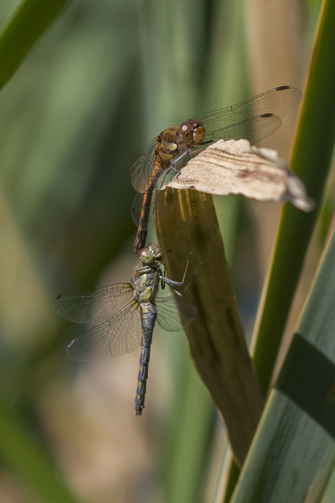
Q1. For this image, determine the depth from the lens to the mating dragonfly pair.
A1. 15 cm

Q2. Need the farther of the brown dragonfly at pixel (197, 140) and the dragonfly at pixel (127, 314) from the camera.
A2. the dragonfly

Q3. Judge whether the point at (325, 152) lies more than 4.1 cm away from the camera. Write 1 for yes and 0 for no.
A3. 1

